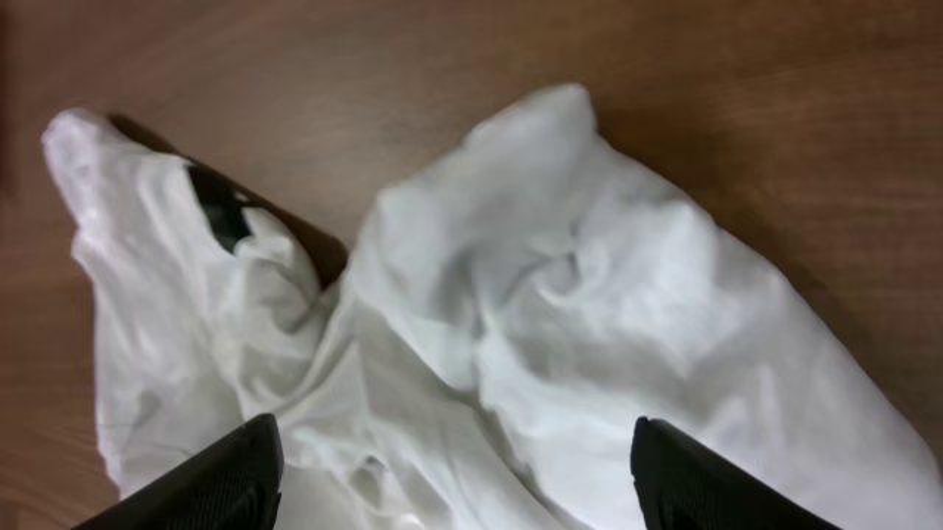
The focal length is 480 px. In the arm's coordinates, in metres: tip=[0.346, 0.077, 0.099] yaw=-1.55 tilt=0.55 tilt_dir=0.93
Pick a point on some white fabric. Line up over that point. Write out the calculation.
White fabric: pixel (548, 309)
Where the gripper would land: (575, 337)
Gap right in the picture ≈ -0.010 m
Gap up in the picture ≈ 0.010 m
Picture right, in the arm's axes = (cos(yaw), sin(yaw)) = (cos(-1.55), sin(-1.55)) = (0.021, -1.000)
Picture up, in the arm's axes = (-sin(yaw), cos(yaw)) = (1.000, 0.021)
Move = gap right × picture right + gap up × picture up = -0.010 × (0.021, -1.000) + 0.010 × (1.000, 0.021) = (0.010, 0.010) m
Goal = tip + move = (0.346, 0.077) + (0.010, 0.010) = (0.356, 0.087) m
Distance to move = √(0.010² + 0.010²) = 0.014 m
Lined up to begin with (within 0.02 m)? 0.014 < 0.02, so yes
